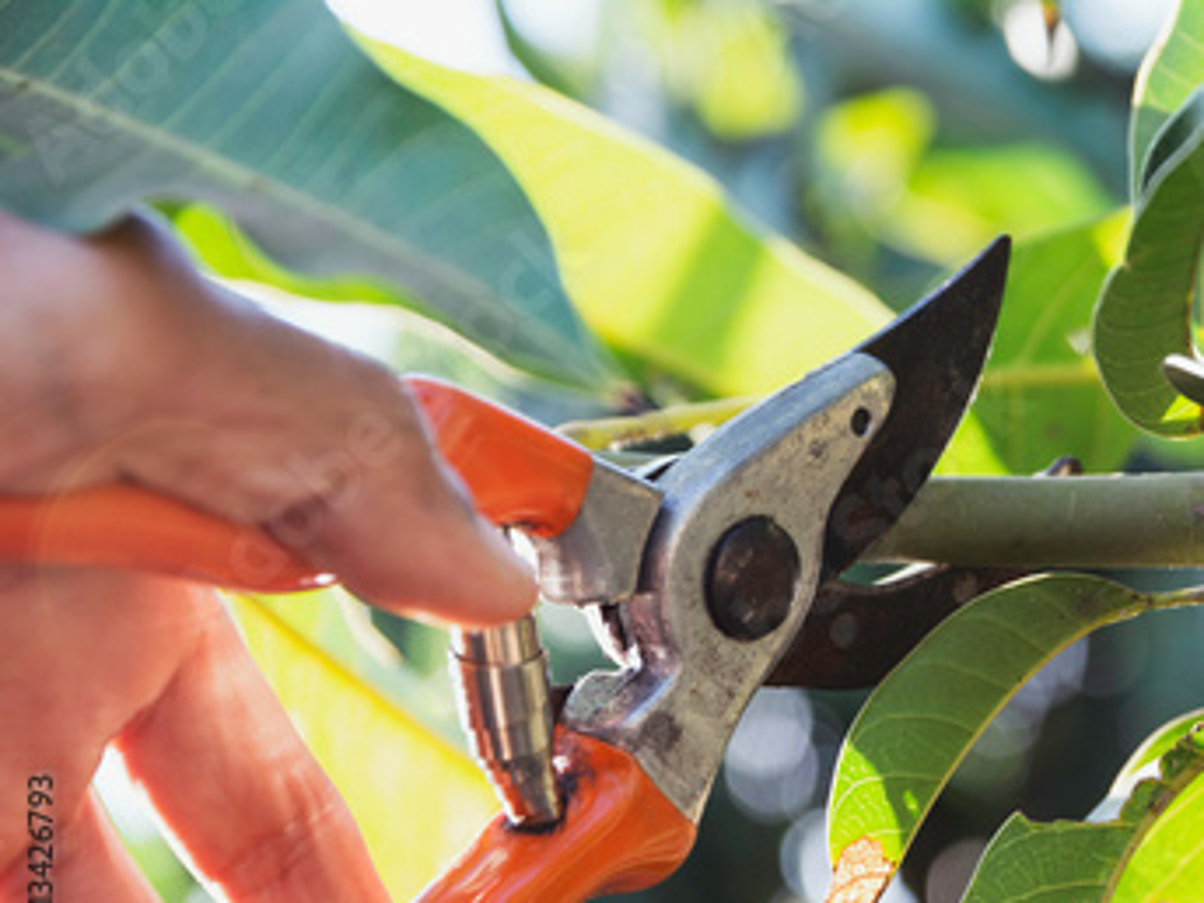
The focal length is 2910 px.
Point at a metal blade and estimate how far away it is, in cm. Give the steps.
Location: (918, 400)
Edge pixels: (834, 575), (999, 239)
Span in pixels = √((999 − 834)² + (575 − 239)²) = 374 px
Actual span ≈ 5.1 cm
Depth = focal length × actual span ÷ span in pixels = 2910 × 5.1 ÷ 374 = 39.7 cm
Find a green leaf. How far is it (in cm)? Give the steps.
Location: (656, 243)
Edge pixels: (372, 47), (820, 362)
Span in pixels = √((820 − 372)² + (362 − 47)²) = 548 px
Actual span ≈ 8.6 cm
Depth = focal length × actual span ÷ span in pixels = 2910 × 8.6 ÷ 548 = 45.7 cm
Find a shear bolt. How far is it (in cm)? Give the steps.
Location: (750, 579)
Edge pixels: (740, 638), (764, 519)
Span in pixels = √((764 − 740)² + (638 − 519)²) = 121 px
Actual span ≈ 1.6 cm
Depth = focal length × actual span ÷ span in pixels = 2910 × 1.6 ÷ 121 = 38.5 cm
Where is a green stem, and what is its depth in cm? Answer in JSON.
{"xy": [1153, 530], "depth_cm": 38.5}
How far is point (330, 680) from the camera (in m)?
0.459
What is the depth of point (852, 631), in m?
0.412
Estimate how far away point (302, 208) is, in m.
0.336
